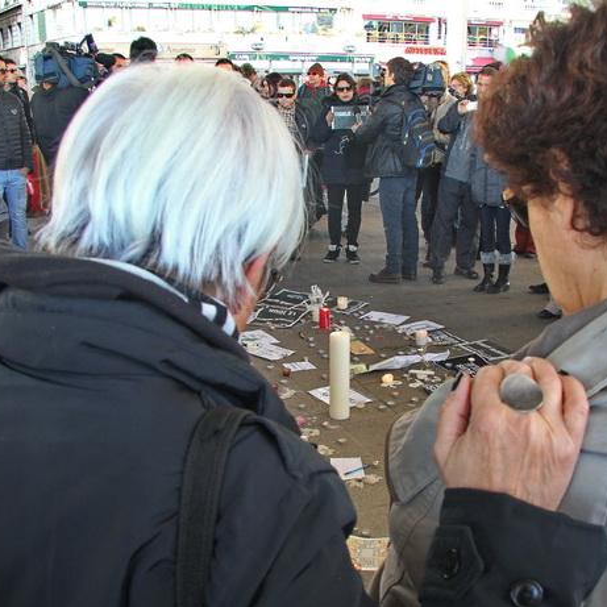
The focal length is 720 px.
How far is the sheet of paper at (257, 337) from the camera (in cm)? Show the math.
Endpoints: (240, 338), (280, 341)
Actual span ≈ 32.6 cm
Apparent span = √((280 − 240)² + (341 − 338)²) = 40 px
Depth = focal length × actual span / apparent span = 720 × 32.6 / 40 = 586.8 cm
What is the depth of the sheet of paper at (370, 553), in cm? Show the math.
Endpoints: (347, 544), (388, 544)
Actual span ≈ 17.8 cm
Apparent span = 388 − 347 = 41 px
Depth = focal length × actual span / apparent span = 720 × 17.8 / 41 = 312.6 cm
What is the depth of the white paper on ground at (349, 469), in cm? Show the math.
Endpoints: (332, 466), (365, 466)
Actual span ≈ 17.3 cm
Apparent span = 365 − 332 = 33 px
Depth = focal length × actual span / apparent span = 720 × 17.3 / 33 = 377.5 cm
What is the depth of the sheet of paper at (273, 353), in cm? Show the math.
Endpoints: (246, 348), (294, 353)
Actual span ≈ 37.3 cm
Apparent span = √((294 − 246)² + (353 − 348)²) = 48 px
Depth = focal length × actual span / apparent span = 720 × 37.3 / 48 = 559.5 cm
